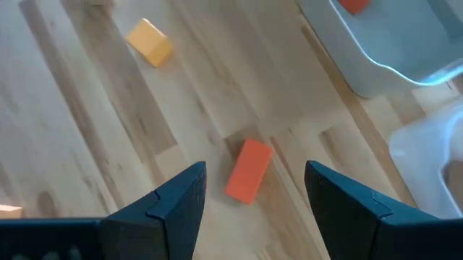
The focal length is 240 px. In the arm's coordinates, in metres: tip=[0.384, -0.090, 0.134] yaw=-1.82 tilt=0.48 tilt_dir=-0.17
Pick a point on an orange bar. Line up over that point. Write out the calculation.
Orange bar: pixel (248, 171)
Going straight down, the gripper lands at: (251, 165)
Error right in the image: about -0.002 m
Error up in the image: about -0.007 m
Image right, in the arm's axes = (cos(yaw), sin(yaw)) = (cos(-1.82), sin(-1.82)) = (-0.247, -0.969)
Image up, in the arm's axes = (-sin(yaw), cos(yaw)) = (0.969, -0.247)
Move = error right * image right + error up * image up = -0.002 * (-0.247, -0.969) + (-0.007) * (0.969, -0.247) = (-0.006, 0.004) m
New position = tip + move = (0.384, -0.090) + (-0.006, 0.004) = (0.378, -0.086) m
Distance to move = sqrt((-0.006)^2 + 0.004^2) = 0.007 m
Lined up to begin with (within 0.02 m)? 0.007 < 0.02, so yes
